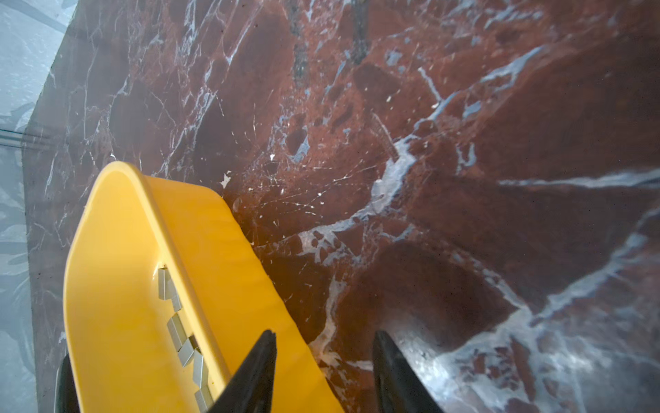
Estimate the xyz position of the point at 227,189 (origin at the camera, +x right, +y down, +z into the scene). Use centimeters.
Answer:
(-7.6, -1.4, 18.7)

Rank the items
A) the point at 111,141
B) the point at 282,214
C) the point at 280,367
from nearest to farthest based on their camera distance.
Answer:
the point at 280,367
the point at 282,214
the point at 111,141

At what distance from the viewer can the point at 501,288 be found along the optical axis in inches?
3.88

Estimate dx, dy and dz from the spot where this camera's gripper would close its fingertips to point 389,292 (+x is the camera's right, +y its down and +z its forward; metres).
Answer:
(0.036, -0.009, 0.027)

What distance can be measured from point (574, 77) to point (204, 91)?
23.6 centimetres

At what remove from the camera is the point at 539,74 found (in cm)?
9.3

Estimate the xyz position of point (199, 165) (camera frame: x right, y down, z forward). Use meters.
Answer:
(-0.108, -0.036, 0.207)

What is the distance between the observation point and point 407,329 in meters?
0.12

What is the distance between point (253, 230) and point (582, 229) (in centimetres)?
17.0

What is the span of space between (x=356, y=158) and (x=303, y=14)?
0.325 feet

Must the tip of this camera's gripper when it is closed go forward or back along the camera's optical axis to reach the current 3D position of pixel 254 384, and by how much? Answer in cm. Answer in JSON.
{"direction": "back", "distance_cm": 2.7}

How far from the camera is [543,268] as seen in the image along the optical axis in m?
0.09

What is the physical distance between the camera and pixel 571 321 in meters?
0.09

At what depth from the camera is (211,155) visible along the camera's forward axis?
198mm

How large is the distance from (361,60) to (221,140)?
0.408 feet

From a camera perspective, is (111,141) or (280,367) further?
(111,141)

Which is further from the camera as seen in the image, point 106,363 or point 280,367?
point 106,363

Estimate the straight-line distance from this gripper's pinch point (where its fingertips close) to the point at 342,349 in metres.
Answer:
0.05

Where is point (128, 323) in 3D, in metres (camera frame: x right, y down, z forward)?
(-0.163, 0.091, 0.196)

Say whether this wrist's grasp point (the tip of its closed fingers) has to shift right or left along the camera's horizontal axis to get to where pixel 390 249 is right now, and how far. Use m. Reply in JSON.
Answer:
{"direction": "right", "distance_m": 0.037}

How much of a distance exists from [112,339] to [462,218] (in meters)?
0.26

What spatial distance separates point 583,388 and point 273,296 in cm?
14.0

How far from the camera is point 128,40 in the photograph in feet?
0.92

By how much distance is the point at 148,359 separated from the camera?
19.1cm

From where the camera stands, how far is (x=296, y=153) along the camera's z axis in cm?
15.3

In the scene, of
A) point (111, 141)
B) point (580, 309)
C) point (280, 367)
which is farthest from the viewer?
point (111, 141)

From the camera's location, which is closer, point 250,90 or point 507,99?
point 507,99
